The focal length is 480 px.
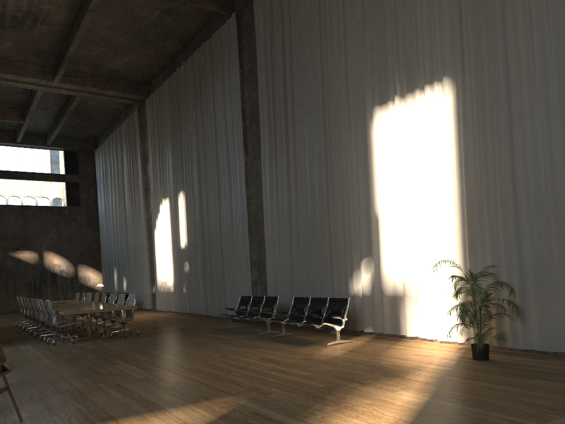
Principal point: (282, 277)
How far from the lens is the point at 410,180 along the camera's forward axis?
8699 mm

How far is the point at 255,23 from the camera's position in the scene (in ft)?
41.5

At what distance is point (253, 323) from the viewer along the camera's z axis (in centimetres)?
1148

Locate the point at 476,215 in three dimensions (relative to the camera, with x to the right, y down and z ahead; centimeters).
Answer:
(305, -98, 764)

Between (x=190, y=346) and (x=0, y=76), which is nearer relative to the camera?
(x=190, y=346)

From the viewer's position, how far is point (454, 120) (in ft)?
25.9

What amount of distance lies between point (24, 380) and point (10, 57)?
14689 millimetres

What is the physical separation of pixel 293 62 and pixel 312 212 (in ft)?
11.9

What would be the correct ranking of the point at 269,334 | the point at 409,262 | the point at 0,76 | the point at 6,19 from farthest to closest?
the point at 0,76 → the point at 6,19 → the point at 269,334 → the point at 409,262

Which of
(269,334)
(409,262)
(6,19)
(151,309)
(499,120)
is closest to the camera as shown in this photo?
(499,120)

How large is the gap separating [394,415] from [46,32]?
16.6 metres

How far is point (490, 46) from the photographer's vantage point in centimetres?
730

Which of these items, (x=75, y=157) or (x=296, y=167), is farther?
(x=75, y=157)

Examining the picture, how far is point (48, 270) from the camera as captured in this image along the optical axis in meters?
26.3

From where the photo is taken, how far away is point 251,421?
14.9 ft

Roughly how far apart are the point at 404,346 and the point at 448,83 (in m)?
4.42

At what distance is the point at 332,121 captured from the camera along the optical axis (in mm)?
10296

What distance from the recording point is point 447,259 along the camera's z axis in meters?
8.12

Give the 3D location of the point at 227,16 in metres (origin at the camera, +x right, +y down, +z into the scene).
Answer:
(-1.61, -7.65, 14.21)

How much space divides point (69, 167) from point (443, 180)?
2426cm

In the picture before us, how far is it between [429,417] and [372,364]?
2503 millimetres

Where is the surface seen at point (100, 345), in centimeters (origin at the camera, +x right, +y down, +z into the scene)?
(-395, 147, 1051)

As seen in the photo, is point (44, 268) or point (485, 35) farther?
point (44, 268)
